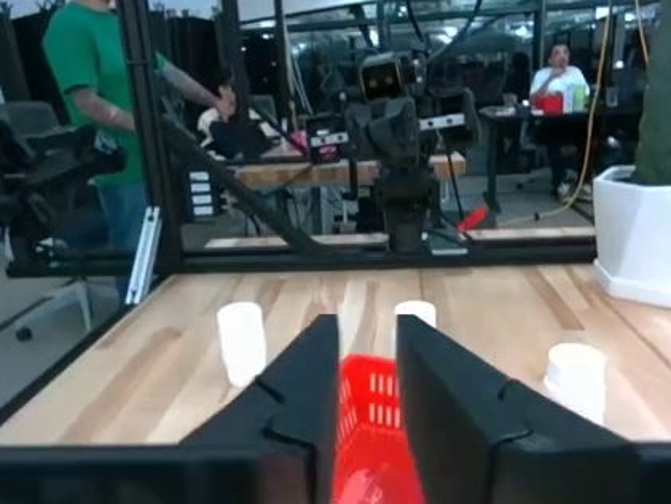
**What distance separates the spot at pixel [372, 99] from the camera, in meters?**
0.581

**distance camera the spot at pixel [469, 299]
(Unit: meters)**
0.638

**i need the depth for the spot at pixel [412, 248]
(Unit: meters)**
0.760

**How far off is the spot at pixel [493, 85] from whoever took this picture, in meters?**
3.811

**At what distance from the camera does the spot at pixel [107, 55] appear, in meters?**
1.694

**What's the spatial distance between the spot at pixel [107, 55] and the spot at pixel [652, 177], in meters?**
1.671

